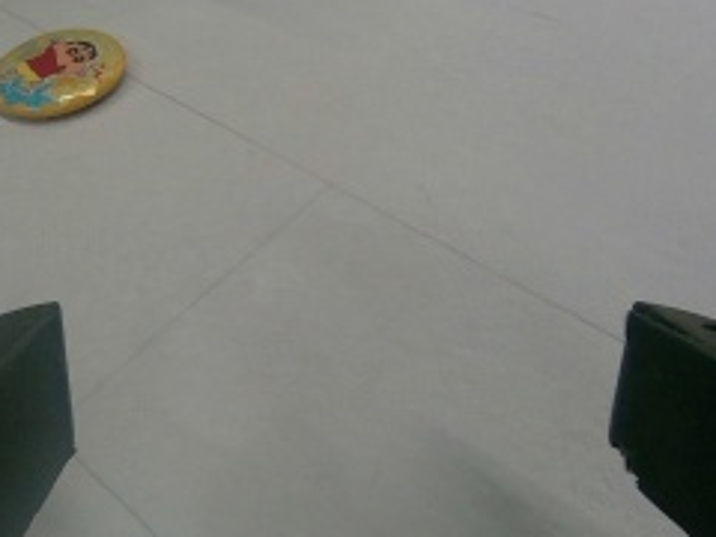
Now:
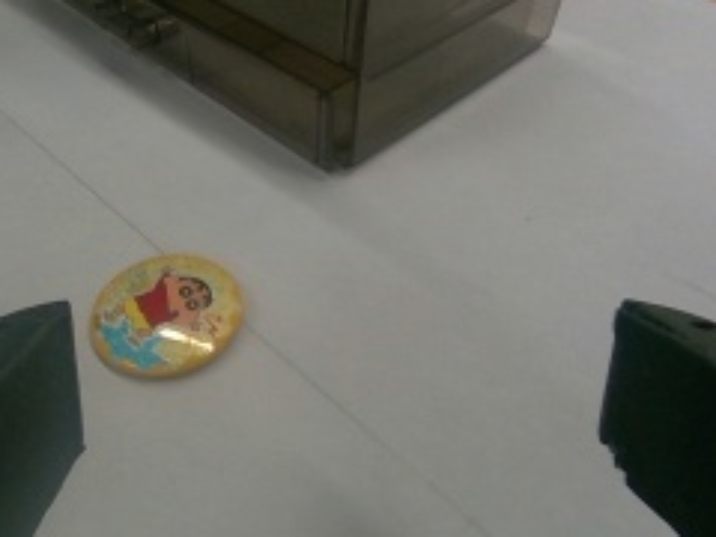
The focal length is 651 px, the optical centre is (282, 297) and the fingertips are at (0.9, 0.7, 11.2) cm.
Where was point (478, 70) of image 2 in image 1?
out of view
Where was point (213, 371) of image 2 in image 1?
[100, 109]
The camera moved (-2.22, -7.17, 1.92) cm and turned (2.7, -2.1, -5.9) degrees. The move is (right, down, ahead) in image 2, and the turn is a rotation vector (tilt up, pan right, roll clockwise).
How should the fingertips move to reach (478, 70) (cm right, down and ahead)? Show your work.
Match in image 1: out of view, so can't triangulate
Depth ≈ 25.7 cm
Right of the camera = (x - centre x) * depth / focal length = (478 - 282) * 25.7 / 651 = 7.7 cm
Down from the camera = (y - centre y) * depth / focal length = (70 - 297) * 25.7 / 651 = -9.0 cm
Offset = (right, down, depth) - fingertips = (7.7, -9.0, 25.7) - (0.9, 0.7, 11.2) = (6.8, -9.7, 14.5) cm
Between the fingers? no
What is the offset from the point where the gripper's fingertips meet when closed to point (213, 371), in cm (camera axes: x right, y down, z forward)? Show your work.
Match in image 1: (100, 109)
Lens distortion: small
Corrected for the turn = (100, 109) rotated by (-2.7, 2.1, 5.9) degrees = (146, 127)
Disparity in y = 127 - 371 = -244 px
Pixels from centre = 127 - 297 = -170 px
Depth = (focal length * move down - pixels from centre * move ahead) / disparity = (651 * (-7.17) - (-170) * 1.92) / (-244) = (-4667.67 - (-326.4)) / (-244) = -4341.27 / (-244) = 17.8 cm
Right of the camera = (x - centre x) * depth / focal length = (213 - 282) * 17.8 / 651 = -1.9 cm
Down from the camera = (y - centre y) * depth / focal length = (371 - 297) * 17.8 / 651 = 2.0 cm
Offset = (right, down, depth) - fingertips = (-1.9, 2.0, 17.8) - (0.9, 0.7, 11.2) = (-2.8, 1.3, 6.6) cm
Between the fingers? no
